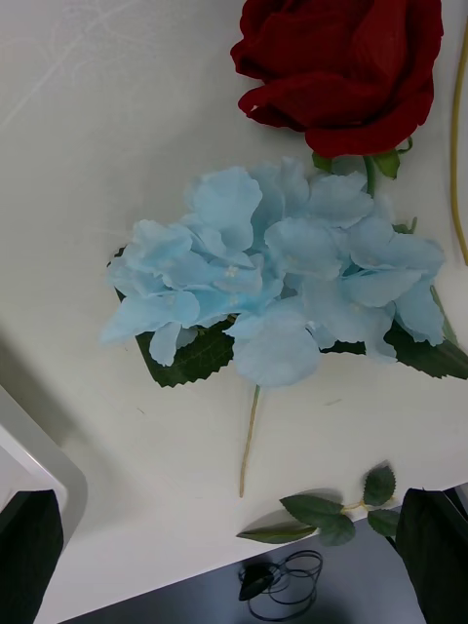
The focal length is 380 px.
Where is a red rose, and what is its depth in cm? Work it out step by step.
Pixel: (343, 76)
Edge pixels: (257, 78), (431, 78)
Apparent size = 431 - 257 = 174 px
True size ~ 7.0 cm
Depth = focal length * true size / apparent size = 380 * 7.0 / 174 = 15.3 cm
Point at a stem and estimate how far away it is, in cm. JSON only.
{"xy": [246, 451], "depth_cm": 31.7}
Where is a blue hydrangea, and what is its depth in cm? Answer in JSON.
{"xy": [288, 267], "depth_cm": 15.8}
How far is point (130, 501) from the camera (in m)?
0.339
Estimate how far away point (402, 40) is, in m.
0.144
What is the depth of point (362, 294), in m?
0.162
